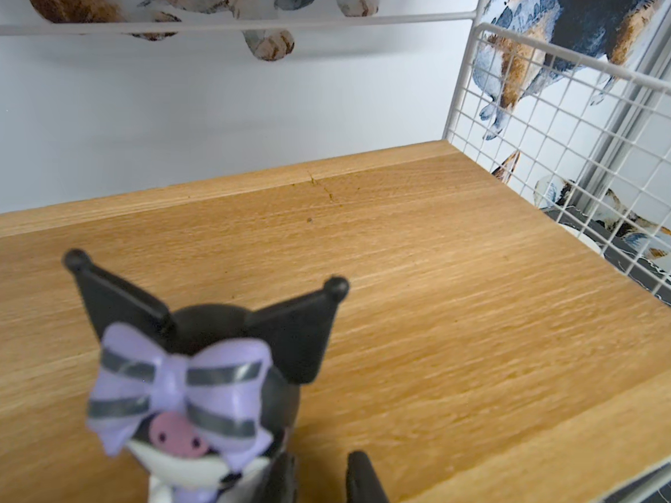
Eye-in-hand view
<question>Camera-to-purple striped bow seen at 196,391 range? (in metres)</question>
<answer>approx. 0.062 meters</answer>
<question>Where along the depth axis is pixel 62,478, counting from the camera? (in metres)</question>
<answer>approx. 0.098 meters</answer>
<question>If I'm looking through this camera, how far away is pixel 643,321? (in metres)</question>
<answer>approx. 0.153 meters</answer>
<question>Pixel 185,146 — depth? (in metres)</question>
<answer>approx. 0.404 meters</answer>
<question>Now find how far the purple striped bow seen at 196,391 is from pixel 185,146. (in metres)</question>
<answer>approx. 0.390 meters</answer>
<question>Pixel 49,217 closer than pixel 144,11? True or false?</question>
<answer>true</answer>
<question>Estimate the camera's range to pixel 341,70. (in metres)</question>
<answer>approx. 0.420 meters</answer>
